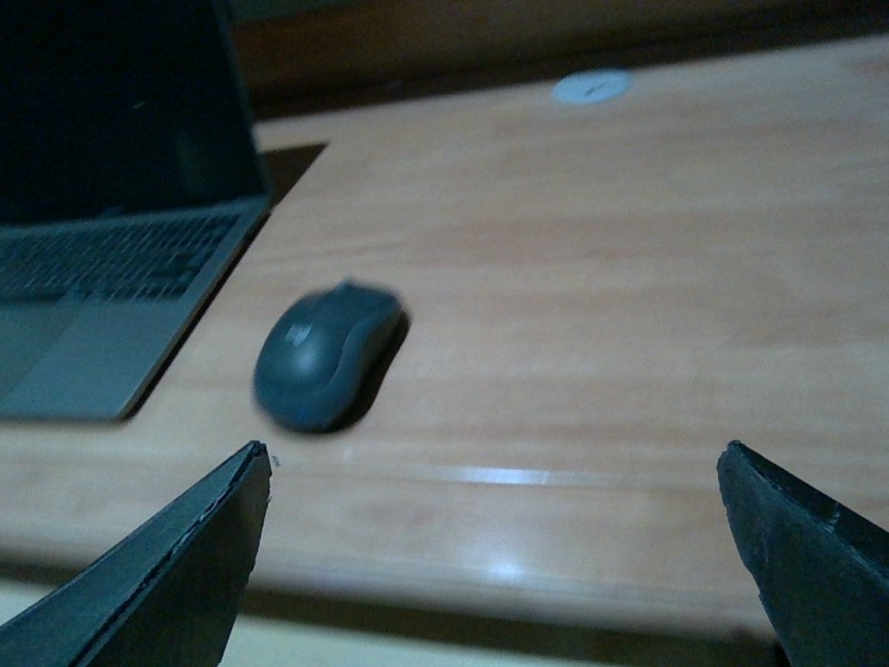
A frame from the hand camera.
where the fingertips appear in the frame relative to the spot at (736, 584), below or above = above
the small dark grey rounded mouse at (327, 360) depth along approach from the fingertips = 14cm
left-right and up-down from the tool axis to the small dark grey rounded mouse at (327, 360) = left by 6cm, then down by 7cm
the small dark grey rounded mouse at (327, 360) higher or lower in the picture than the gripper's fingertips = higher
